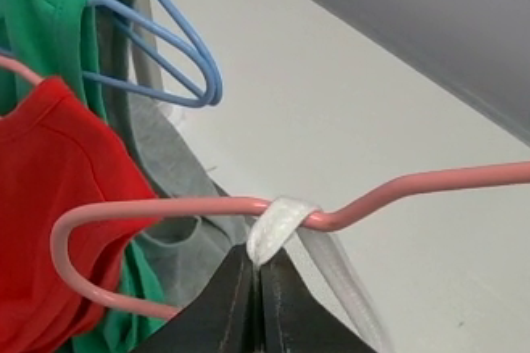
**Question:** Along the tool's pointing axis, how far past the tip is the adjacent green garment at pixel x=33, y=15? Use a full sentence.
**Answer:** Looking down the gripper's axis, the fingertips are behind the adjacent green garment at pixel x=33, y=15 by 11.7 cm.

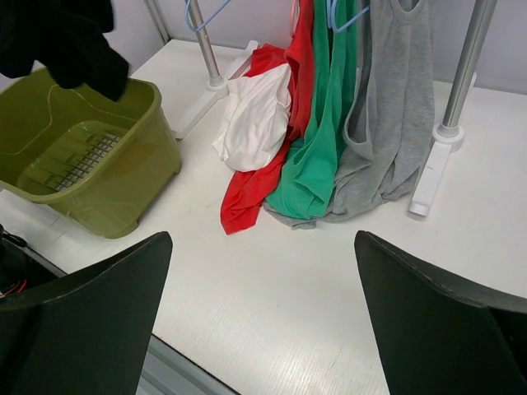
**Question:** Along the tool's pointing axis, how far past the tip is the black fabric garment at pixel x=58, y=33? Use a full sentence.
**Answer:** Looking down the gripper's axis, the fingertips are behind the black fabric garment at pixel x=58, y=33 by 31.5 cm.

